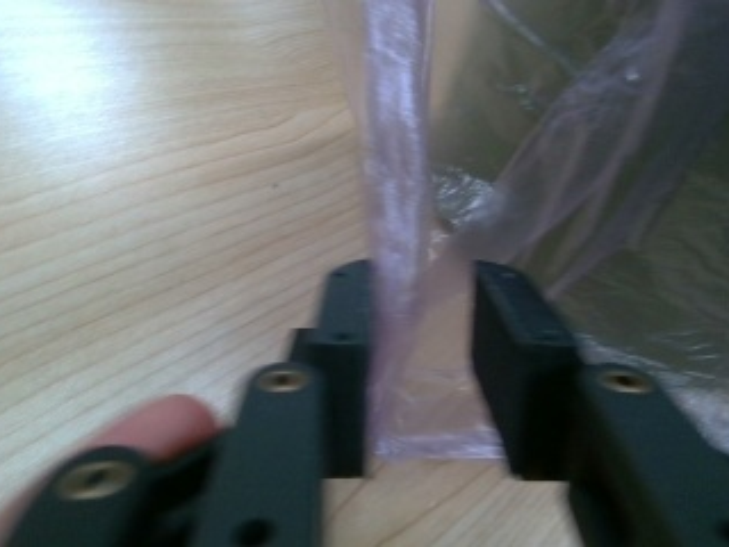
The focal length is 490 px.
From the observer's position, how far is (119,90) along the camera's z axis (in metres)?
0.178

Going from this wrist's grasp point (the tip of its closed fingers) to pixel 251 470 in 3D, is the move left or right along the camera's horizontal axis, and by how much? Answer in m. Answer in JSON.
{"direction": "left", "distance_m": 0.025}

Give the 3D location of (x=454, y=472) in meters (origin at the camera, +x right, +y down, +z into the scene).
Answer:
(0.021, 0.046, 0.114)

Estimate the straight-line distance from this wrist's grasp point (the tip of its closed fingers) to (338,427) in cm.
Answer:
4.6

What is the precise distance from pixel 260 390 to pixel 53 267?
95mm

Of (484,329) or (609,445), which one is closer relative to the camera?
(609,445)

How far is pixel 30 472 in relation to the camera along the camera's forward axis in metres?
0.103

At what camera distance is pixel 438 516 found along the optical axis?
0.121m

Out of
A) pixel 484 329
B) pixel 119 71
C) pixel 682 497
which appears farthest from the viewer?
pixel 119 71

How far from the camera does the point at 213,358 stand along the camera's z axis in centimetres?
12.8

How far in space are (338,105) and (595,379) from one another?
17.1 centimetres

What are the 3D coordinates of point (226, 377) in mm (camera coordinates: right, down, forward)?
(-35, 26, 127)

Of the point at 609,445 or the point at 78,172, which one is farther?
the point at 78,172

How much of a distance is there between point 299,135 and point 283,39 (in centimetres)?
6.9

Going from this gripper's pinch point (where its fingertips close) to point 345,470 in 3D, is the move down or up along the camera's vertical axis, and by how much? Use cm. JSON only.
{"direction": "down", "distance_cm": 2.3}

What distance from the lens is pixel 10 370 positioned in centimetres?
11.3

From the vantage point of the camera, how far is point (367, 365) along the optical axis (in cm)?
7.5

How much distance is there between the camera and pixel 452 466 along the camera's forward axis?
115mm

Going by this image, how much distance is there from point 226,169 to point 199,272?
0.146ft

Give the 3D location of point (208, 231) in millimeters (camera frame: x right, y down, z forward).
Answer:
(-48, -13, 152)

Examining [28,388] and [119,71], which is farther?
[119,71]

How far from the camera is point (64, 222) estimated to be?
0.459 feet

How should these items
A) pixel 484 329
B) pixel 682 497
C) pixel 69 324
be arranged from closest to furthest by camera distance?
pixel 682 497
pixel 484 329
pixel 69 324

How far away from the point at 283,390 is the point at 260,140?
137mm

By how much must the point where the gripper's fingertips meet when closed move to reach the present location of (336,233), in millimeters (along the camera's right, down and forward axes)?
(-23, -20, 54)

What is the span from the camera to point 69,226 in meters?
0.139

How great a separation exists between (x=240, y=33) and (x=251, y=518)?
0.735 feet
